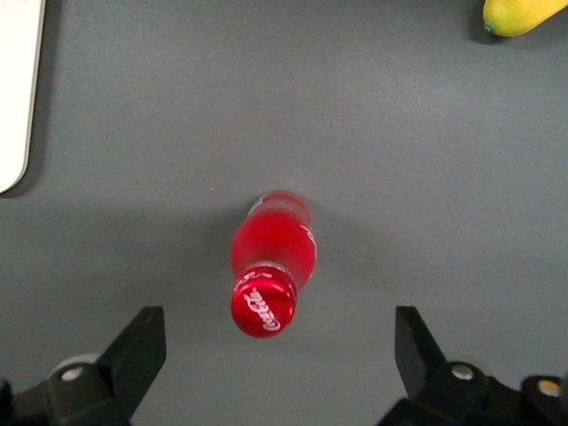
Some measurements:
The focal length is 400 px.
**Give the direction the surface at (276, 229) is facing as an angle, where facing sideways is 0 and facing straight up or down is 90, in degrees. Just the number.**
11

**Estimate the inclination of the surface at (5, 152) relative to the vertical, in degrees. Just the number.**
89

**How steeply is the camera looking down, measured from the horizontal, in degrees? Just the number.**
80

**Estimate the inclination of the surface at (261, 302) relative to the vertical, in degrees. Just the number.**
81

